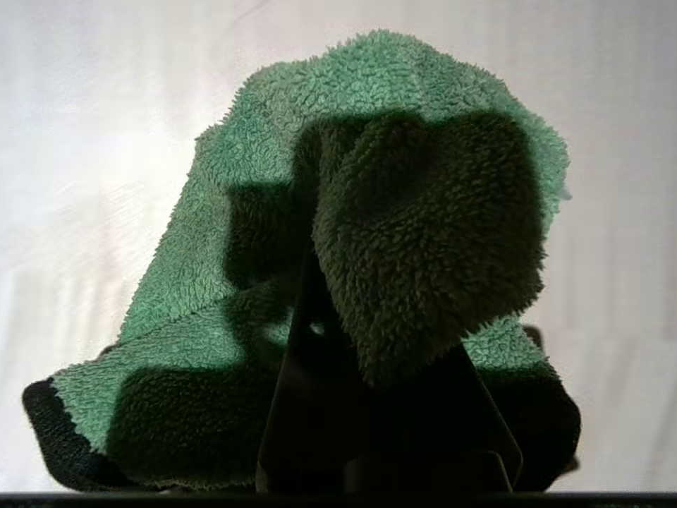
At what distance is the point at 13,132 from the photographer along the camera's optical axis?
0.560 feet

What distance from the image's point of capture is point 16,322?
0.554 feet

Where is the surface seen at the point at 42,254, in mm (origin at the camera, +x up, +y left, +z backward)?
(0, 115, -171)

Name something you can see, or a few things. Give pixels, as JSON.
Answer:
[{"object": "fluffy green cloth", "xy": [367, 176]}]

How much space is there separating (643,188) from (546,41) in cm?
7.2

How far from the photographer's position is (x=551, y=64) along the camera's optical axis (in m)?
0.185

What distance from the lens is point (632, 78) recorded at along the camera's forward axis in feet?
0.617

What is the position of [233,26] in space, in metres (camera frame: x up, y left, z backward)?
(0.089, 0.041, -0.176)

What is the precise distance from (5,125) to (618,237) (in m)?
0.249

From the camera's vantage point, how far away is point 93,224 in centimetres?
17.2

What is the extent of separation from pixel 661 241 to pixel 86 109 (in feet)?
0.784

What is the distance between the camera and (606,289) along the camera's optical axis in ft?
0.619

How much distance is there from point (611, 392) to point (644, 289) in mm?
45

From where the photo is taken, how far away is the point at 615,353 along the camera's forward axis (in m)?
0.189

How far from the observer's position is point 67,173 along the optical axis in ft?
0.565
